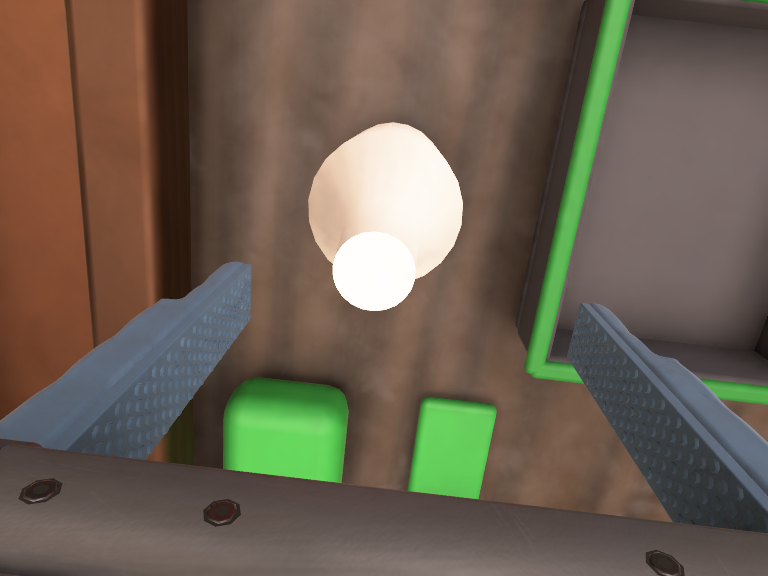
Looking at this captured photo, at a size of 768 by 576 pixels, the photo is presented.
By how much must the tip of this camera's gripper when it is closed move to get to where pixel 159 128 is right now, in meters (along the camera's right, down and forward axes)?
(-0.131, -0.094, 0.070)

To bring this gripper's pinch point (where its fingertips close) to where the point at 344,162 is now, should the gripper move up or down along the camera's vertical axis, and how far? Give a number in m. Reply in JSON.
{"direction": "up", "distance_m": 0.061}

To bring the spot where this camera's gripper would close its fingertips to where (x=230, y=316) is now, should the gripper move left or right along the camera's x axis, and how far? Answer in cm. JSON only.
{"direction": "left", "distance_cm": 6.5}

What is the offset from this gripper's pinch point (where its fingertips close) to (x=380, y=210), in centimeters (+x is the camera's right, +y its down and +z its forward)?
(-1.2, -3.4, -3.9)

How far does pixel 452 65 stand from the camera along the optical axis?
1.093 ft

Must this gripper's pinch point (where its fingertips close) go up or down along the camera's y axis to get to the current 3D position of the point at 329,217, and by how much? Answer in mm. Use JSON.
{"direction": "up", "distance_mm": 37}

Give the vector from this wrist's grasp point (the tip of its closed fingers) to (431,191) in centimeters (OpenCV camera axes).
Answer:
(0.8, -4.7, -0.3)

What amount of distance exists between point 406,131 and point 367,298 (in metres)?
0.128

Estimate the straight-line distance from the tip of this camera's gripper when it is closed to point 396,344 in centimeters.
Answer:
19.5

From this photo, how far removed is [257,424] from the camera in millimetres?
365

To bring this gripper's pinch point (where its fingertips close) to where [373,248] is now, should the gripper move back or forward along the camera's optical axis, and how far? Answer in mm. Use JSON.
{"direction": "back", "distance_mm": 60}

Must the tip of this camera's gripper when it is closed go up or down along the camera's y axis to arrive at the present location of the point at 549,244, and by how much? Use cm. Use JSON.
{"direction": "up", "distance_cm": 3.6}

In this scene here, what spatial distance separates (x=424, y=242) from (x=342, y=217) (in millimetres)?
32

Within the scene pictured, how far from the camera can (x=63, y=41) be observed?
0.302m

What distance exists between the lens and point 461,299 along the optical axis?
0.385m

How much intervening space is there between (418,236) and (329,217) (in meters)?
0.040

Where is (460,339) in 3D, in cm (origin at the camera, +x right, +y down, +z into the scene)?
(5.8, 3.9, 39.6)

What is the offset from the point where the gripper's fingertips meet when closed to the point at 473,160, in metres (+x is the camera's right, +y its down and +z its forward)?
(0.049, -0.095, 0.144)

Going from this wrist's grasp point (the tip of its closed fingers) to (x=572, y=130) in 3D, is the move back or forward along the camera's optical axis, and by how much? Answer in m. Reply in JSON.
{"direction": "forward", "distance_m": 0.097}

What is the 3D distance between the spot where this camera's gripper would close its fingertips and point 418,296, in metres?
0.179
